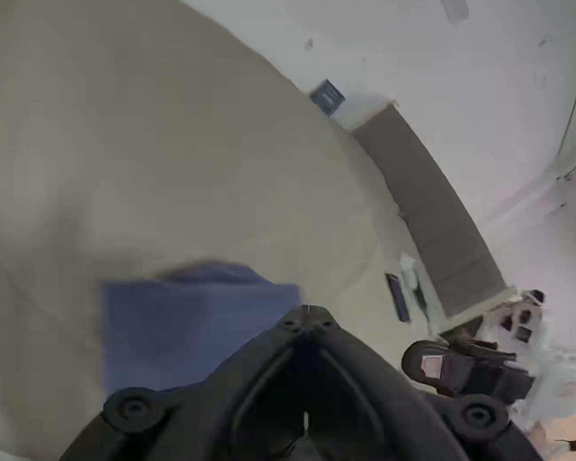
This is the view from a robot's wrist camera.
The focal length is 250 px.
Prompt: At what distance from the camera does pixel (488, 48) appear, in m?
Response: 0.972 metres from the camera.

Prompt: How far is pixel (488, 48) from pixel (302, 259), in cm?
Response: Somewhere around 184.4 centimetres.

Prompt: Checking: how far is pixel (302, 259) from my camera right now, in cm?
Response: That's 43.5 centimetres.

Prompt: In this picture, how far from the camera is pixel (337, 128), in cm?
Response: Roughly 117.0 centimetres.

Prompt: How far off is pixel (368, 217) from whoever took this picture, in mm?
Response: Around 799 millimetres.

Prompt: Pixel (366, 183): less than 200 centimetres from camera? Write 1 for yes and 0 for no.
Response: 1

